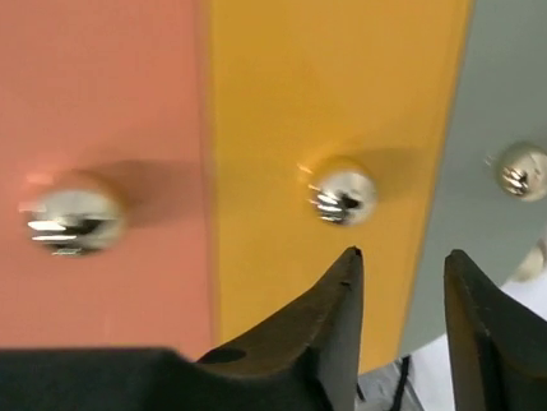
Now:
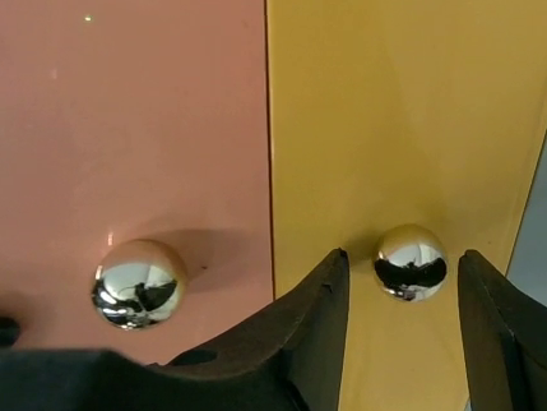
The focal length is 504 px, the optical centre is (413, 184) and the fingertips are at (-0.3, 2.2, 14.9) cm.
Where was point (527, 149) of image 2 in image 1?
[440, 101]
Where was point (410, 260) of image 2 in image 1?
[341, 186]
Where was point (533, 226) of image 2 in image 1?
[451, 164]
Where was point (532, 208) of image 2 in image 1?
[449, 148]
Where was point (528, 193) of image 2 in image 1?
[445, 135]
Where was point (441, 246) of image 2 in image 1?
[369, 176]
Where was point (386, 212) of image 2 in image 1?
[315, 146]
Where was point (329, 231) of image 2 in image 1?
[264, 163]
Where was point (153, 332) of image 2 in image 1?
[96, 260]
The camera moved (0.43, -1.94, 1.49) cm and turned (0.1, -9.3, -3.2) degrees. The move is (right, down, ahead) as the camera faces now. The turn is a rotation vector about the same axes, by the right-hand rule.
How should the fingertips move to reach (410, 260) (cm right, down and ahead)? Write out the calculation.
In image 1: (341, 186)
Lens distortion: small
Corrected for the turn = (341, 186) rotated by (-0.1, 9.3, 3.2) degrees = (423, 185)
Parallax in y = 185 - 260 = -75 px
Pixels from centre = 185 - 184 = 1 px
Depth = (focal length · move down - pixels from centre · move ahead) / parallax = (504 · (-1.94) - 1 · 1.49) / (-75) = (-977.76 - 1.49) / (-75) = -979.25 / (-75) = 13.1 cm
Right of the camera = (x - centre x) · depth / focal length = (410 - 413) · 13.1 / 504 = -0.1 cm
Down from the camera = (y - centre y) · depth / focal length = (260 - 184) · 13.1 / 504 = 2.0 cm
From the fingertips = (right, down, depth) - fingertips = (-0.1, 2.0, 13.1) - (-0.3, 2.2, 14.9) = (0.2, -0.2, -1.8) cm
Between the fingers? maybe
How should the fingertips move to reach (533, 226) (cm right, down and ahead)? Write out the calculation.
In image 1: (451, 164)
Lens distortion: small
Corrected for the turn = (451, 164) rotated by (-0.1, 9.3, 3.2) degrees = (536, 169)
Parallax in y = 169 - 226 = -57 px
Pixels from centre = 169 - 184 = -15 px
Depth = (focal length · move down - pixels from centre · move ahead) / parallax = (504 · (-1.94) - (-15) · 1.49) / (-57) = (-977.76 - (-22.35)) / (-57) = -955.41 / (-57) = 16.8 cm
Right of the camera = (x - centre x) · depth / focal length = (533 - 413) · 16.8 / 504 = 4.0 cm
Down from the camera = (y - centre y) · depth / focal length = (226 - 184) · 16.8 / 504 = 1.4 cm
From the fingertips = (right, down, depth) - fingertips = (4.0, 1.4, 16.8) - (-0.3, 2.2, 14.9) = (4.3, -0.8, 1.9) cm
Between the fingers? no
